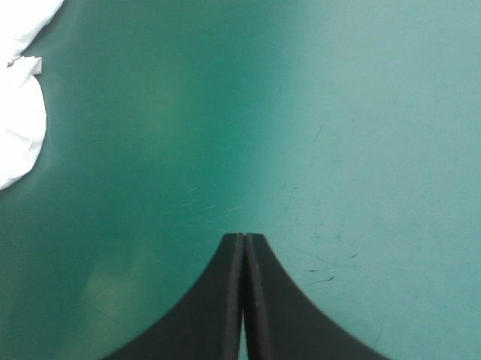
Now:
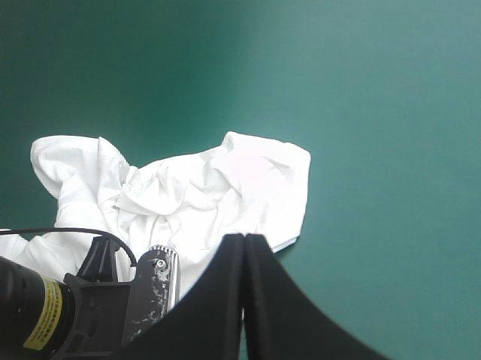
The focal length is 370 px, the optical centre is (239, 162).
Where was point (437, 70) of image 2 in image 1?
out of view
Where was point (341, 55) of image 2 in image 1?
out of view
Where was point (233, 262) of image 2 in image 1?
on the gripper
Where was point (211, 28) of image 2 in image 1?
out of view
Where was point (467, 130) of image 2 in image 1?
out of view
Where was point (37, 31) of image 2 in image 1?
out of view
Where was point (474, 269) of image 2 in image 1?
out of view
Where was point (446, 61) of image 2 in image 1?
out of view
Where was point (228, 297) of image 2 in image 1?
on the gripper
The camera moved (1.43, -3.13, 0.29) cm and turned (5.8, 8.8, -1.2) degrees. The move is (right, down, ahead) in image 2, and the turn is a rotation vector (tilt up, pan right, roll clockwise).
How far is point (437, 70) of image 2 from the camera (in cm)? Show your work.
In image 1: out of view, so can't triangulate
Depth ≈ 52.1 cm
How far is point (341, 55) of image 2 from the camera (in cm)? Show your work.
In image 1: out of view, so can't triangulate
Depth ≈ 54.7 cm
